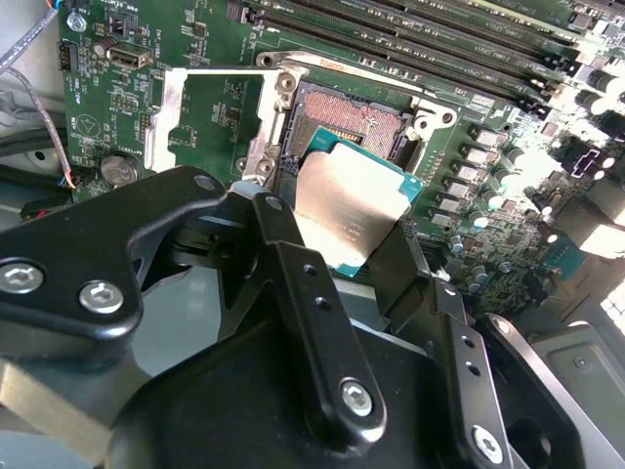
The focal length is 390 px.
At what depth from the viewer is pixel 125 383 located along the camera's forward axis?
61mm

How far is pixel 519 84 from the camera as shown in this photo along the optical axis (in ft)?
0.597

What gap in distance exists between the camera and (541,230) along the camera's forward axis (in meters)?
0.229

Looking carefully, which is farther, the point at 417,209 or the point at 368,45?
the point at 417,209

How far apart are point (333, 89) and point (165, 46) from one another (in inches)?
3.22

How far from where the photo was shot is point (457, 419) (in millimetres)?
69

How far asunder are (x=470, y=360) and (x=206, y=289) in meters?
0.167

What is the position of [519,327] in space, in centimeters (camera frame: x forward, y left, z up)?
(26.5, -14.3, -6.6)

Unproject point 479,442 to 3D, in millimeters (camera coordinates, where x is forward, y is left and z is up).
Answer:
(66, -29, -36)

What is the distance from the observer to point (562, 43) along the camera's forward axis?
0.556 feet

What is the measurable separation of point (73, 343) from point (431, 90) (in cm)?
18.0

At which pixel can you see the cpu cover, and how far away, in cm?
(171, 111), 14.6 cm

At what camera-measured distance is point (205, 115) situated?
19.9cm

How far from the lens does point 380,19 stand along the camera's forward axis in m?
0.169

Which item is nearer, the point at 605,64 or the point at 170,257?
the point at 170,257

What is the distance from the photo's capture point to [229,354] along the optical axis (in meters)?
0.066

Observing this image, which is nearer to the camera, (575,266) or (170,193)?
(170,193)

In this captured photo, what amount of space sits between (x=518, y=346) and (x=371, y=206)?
6.8 cm
